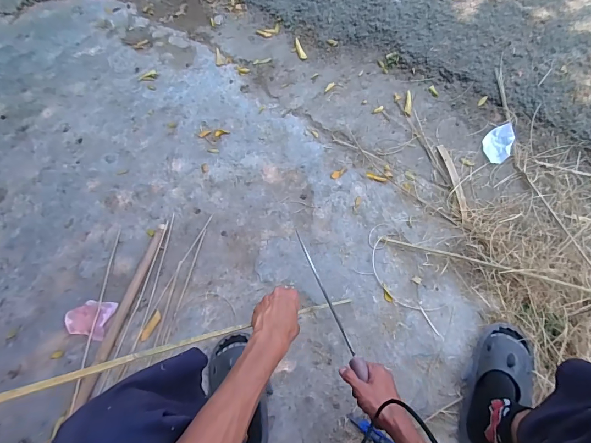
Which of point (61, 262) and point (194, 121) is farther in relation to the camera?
point (194, 121)

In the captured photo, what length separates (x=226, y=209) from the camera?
118.2cm

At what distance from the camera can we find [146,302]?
1.06 meters

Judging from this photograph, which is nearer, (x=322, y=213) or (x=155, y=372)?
(x=155, y=372)

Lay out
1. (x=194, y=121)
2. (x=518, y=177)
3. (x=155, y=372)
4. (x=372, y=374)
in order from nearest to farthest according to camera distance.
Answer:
(x=155, y=372) → (x=372, y=374) → (x=518, y=177) → (x=194, y=121)

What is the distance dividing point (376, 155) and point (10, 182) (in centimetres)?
124.8

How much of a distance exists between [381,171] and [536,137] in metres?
0.50

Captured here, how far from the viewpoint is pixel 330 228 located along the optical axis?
1075 millimetres

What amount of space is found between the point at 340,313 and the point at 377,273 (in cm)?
14.9

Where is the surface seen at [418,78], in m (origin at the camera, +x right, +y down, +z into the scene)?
(0.451, -0.519, 1.260)

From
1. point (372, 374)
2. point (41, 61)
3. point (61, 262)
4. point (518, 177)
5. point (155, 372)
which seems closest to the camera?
point (155, 372)

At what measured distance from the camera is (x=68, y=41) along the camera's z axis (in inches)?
67.95

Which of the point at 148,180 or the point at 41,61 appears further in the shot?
the point at 41,61

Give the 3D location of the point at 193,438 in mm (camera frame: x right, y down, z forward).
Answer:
(-104, 226, 387)

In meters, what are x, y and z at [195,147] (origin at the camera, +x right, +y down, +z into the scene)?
(-0.342, -0.260, 1.308)

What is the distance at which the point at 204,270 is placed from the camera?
108.8cm

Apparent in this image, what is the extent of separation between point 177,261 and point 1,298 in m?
0.50

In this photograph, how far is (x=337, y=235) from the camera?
1059 millimetres

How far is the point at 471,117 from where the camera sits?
3.772 feet

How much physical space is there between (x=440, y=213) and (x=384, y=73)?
60.8cm

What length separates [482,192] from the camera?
1029mm

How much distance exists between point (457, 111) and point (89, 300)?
127.1 cm

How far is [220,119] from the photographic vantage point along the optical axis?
4.489 feet
